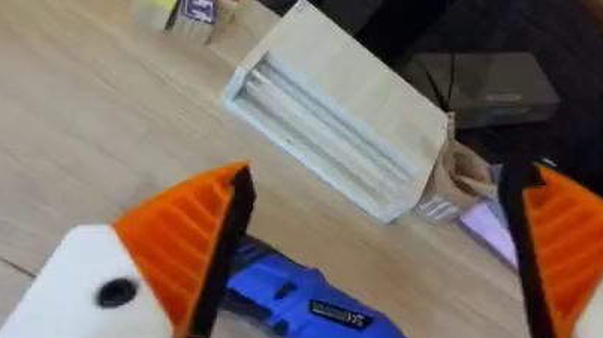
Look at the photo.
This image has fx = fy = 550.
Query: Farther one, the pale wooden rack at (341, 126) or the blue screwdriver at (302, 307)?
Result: the pale wooden rack
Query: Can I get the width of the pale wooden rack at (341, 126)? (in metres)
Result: roughly 0.125 m
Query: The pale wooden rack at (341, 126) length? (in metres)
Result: roughly 0.188 m
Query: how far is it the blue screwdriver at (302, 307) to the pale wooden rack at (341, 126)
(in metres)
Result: roughly 0.164 m
